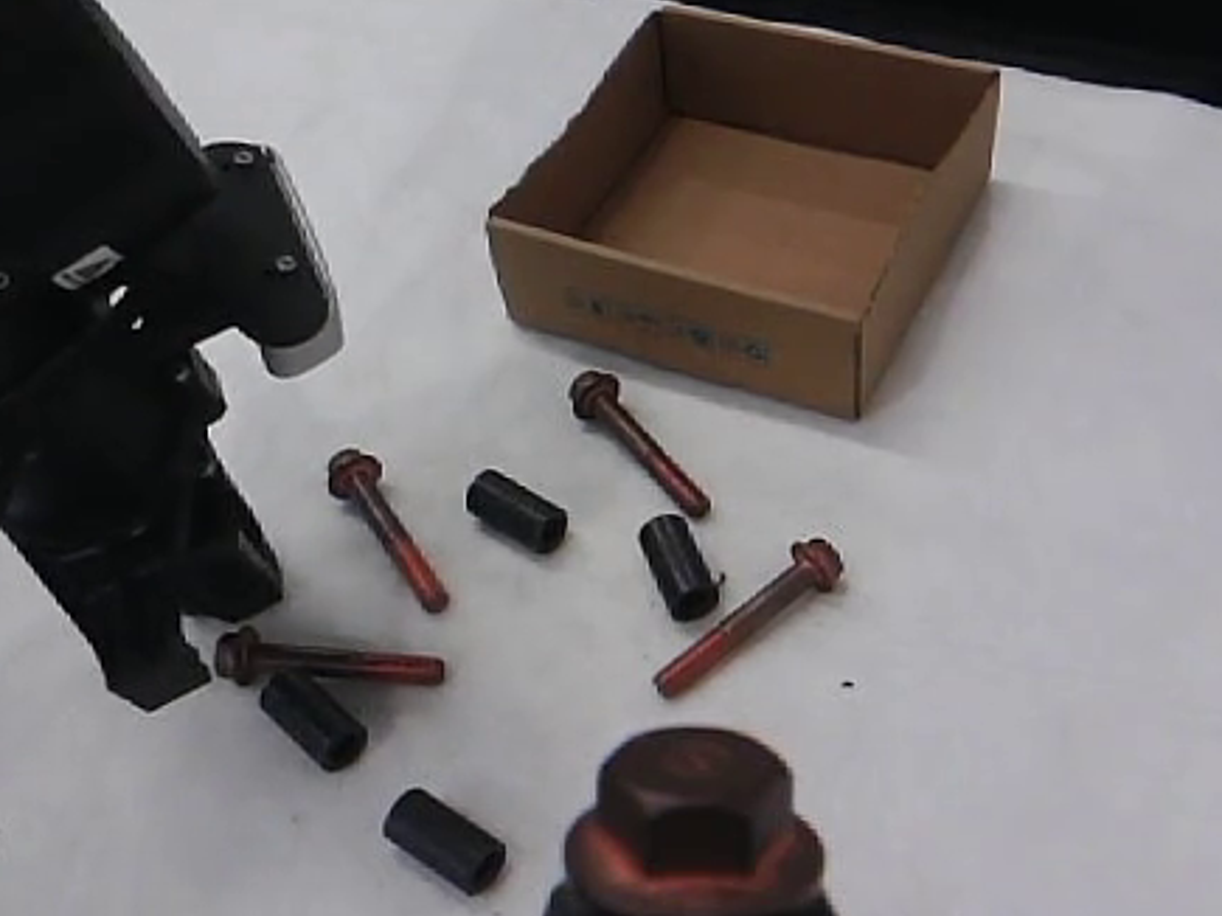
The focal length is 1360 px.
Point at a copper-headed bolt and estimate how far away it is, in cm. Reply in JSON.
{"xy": [358, 473], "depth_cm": 48.6}
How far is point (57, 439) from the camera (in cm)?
33.6
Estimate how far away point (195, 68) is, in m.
0.651
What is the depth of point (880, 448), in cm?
48.3
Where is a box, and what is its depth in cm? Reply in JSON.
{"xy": [743, 217], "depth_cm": 55.6}
